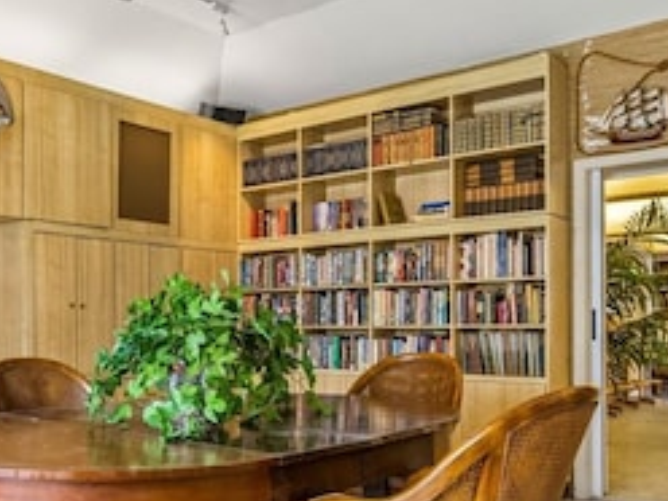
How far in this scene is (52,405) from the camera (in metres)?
3.01

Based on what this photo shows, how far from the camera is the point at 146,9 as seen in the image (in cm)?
527

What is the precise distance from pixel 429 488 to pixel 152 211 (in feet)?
13.4

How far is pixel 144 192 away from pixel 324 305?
159 cm

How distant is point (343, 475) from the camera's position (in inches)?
77.7

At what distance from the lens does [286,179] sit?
595 centimetres

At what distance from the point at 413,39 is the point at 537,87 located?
0.89 meters

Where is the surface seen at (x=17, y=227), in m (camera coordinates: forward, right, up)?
(4.47, -1.99, 0.15)

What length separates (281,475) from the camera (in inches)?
70.2

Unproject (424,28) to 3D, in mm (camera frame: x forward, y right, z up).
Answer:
(5452, 537, 1445)

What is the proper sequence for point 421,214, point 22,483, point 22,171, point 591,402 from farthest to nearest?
point 421,214 → point 22,171 → point 591,402 → point 22,483

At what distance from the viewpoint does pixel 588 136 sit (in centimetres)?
502

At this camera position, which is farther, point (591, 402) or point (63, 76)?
point (63, 76)

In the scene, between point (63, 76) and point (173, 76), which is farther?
point (173, 76)

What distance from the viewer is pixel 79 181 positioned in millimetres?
4774

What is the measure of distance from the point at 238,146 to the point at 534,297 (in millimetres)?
2648

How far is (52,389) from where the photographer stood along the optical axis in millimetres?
3044

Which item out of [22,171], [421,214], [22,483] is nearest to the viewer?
[22,483]

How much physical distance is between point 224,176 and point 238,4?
126cm

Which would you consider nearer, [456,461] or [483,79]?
[456,461]

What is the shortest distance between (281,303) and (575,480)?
2415 millimetres

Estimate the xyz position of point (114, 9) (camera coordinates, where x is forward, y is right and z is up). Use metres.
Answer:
(5.09, -1.50, 1.60)

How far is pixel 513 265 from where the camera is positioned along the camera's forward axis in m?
4.99
